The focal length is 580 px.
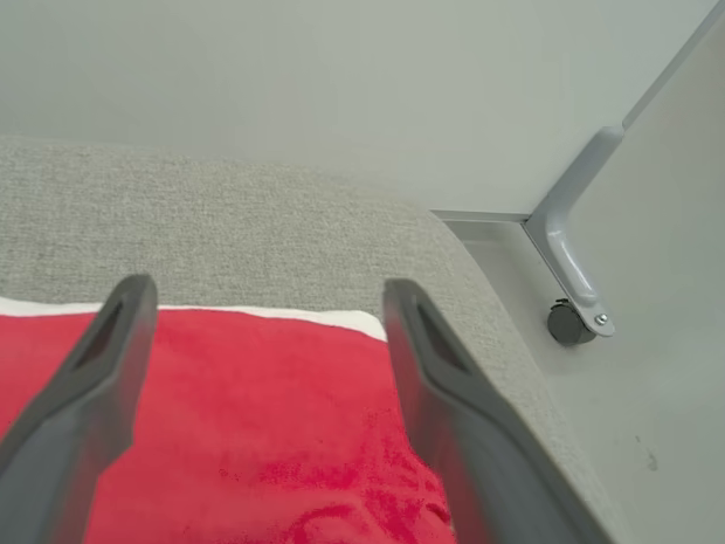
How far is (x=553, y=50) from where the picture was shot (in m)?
0.67

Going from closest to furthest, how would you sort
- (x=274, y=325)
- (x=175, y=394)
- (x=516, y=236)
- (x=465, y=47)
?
(x=175, y=394) < (x=274, y=325) < (x=465, y=47) < (x=516, y=236)

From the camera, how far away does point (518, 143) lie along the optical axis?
2.537 feet

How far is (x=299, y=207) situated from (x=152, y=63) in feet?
1.03

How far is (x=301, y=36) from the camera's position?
54.5 cm

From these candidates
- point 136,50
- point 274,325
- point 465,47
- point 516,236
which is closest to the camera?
point 274,325

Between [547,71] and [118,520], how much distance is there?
688 mm

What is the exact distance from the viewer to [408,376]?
9.4 centimetres

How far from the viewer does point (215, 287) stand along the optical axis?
23.2cm

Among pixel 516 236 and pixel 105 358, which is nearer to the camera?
pixel 105 358

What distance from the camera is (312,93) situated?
0.60 m

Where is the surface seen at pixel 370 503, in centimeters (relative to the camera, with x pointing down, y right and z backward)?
(6.5, 0.2, -16.9)

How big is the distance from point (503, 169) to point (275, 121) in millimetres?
333

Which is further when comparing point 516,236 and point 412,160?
point 516,236

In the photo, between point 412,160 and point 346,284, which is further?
point 412,160

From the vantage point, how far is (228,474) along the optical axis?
14.3 cm

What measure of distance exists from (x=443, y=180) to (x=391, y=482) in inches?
25.18

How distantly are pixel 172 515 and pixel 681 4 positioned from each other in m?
0.75

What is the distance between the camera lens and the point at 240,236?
10.30 inches

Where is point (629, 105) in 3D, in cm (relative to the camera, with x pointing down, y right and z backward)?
(-20.8, 32.7, -78.0)

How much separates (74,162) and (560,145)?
678 millimetres

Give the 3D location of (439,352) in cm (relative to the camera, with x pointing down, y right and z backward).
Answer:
(1.2, 1.1, -9.5)

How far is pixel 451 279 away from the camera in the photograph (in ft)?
1.03
